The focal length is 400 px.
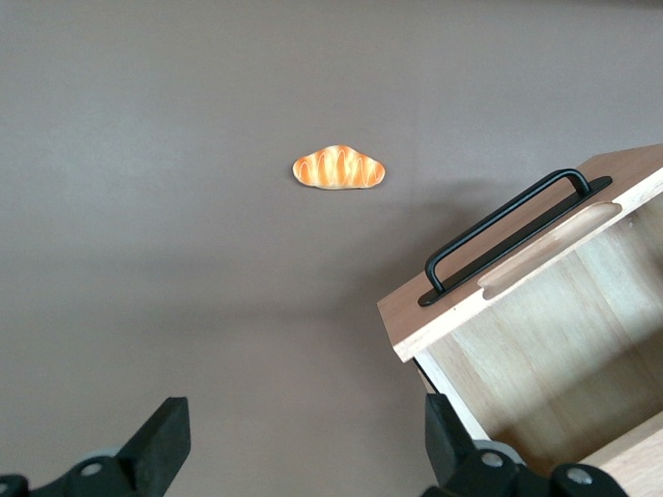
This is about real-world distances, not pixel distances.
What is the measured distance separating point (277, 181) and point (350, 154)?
12.0cm

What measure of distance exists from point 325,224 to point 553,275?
0.33 m

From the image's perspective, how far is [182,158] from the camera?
2.004 ft

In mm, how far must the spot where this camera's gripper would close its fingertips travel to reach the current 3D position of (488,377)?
338

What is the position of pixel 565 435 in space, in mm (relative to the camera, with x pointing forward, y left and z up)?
(438, -253, -199)

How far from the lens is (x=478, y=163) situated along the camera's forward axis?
0.61 metres

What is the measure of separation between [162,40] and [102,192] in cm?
24.4

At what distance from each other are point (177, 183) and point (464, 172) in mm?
441

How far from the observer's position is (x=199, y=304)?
64.3 cm

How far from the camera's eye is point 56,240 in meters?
0.63

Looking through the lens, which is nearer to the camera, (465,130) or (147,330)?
(465,130)

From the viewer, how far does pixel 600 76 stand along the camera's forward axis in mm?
596

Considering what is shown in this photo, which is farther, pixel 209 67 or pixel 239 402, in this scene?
pixel 239 402

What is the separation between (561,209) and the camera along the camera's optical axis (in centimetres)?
36.5

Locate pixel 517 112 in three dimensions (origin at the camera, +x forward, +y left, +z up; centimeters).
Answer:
(60.4, -27.6, 21.4)

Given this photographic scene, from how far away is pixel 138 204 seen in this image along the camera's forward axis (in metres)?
0.62

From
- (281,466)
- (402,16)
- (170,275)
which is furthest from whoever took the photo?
(281,466)

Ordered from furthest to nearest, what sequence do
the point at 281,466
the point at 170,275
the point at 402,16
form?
the point at 281,466
the point at 170,275
the point at 402,16

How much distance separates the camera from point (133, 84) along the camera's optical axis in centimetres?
59.5

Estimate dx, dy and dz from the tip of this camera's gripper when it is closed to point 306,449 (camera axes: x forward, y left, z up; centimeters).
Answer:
(51.5, 3.6, -28.0)

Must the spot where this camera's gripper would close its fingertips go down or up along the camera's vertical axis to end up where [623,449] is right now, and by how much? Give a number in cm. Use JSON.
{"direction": "down", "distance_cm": 10.8}

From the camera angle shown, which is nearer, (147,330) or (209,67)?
(209,67)

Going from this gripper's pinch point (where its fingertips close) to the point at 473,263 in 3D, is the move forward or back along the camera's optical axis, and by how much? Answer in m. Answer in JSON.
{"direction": "forward", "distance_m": 0.221}

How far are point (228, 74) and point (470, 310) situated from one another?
48.8 centimetres

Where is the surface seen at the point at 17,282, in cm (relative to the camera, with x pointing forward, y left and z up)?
(63.7, 50.7, -4.5)

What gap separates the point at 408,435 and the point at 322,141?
0.50m

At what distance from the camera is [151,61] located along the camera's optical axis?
0.59 meters
